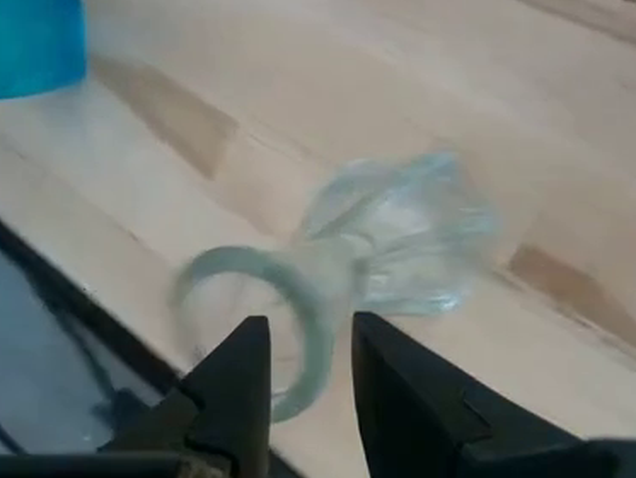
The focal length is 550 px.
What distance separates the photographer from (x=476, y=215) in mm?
213

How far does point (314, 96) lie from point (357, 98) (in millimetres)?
18

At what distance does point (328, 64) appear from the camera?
223 mm

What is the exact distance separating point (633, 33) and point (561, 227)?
65 mm

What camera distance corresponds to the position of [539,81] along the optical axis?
0.640ft

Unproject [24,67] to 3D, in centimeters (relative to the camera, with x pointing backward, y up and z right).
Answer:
(-23.1, 7.6, -12.9)

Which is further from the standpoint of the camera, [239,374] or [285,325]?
[285,325]

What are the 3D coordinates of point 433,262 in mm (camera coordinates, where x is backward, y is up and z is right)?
(-222, -9, 45)

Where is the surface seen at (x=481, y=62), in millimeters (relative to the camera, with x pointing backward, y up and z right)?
(-201, 62, 57)

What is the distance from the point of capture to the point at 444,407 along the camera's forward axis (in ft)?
0.23

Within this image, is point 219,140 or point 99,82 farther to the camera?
point 99,82

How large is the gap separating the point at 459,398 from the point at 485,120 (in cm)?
15.2

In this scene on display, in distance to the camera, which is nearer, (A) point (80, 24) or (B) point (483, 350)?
(B) point (483, 350)

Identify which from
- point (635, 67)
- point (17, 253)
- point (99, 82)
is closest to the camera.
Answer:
point (635, 67)

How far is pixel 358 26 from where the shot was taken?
0.21m

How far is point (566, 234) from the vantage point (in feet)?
0.66

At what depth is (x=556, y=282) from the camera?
0.21 metres

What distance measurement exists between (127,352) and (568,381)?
219 millimetres

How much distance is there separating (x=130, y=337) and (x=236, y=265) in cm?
8.7

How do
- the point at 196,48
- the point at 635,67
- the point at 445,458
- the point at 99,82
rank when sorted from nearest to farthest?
the point at 445,458, the point at 635,67, the point at 196,48, the point at 99,82

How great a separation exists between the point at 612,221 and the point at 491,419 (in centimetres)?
15.2

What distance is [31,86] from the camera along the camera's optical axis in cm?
23.7

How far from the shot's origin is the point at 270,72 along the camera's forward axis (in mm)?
234
